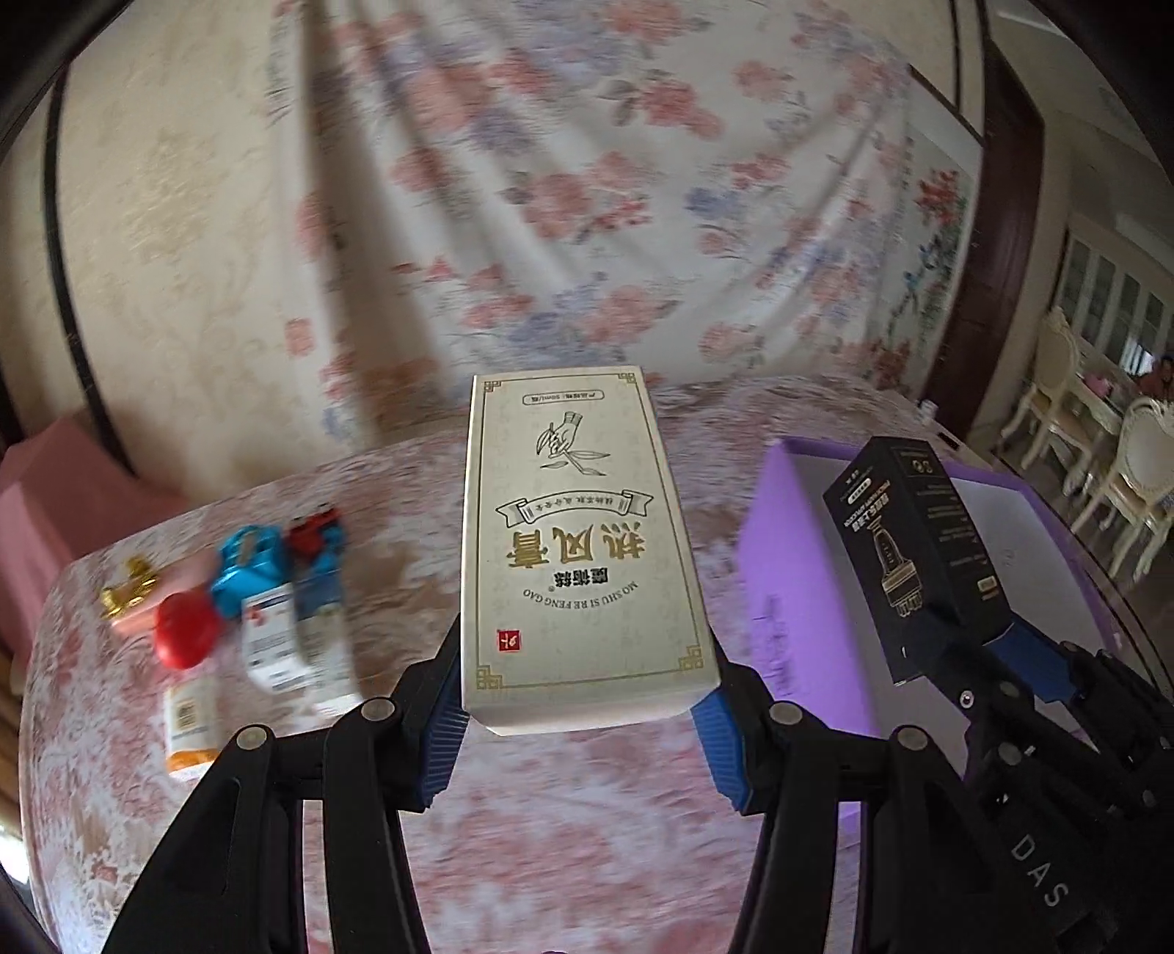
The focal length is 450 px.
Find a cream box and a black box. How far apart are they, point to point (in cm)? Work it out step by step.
Cream box: pixel (585, 627), depth ~ 8.8 cm
Black box: pixel (910, 538), depth ~ 11.9 cm
Offset in the image plane ~ 10.8 cm
Depth offset = 11.9 - 8.8 = 3.1 cm
Distance = sqrt(offset in the image plane**2 + depth offset**2) = sqrt(10.8**2 + 3.1**2) = 11.2 cm
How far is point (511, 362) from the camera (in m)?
0.687
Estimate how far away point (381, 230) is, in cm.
47.8
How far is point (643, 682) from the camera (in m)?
0.082
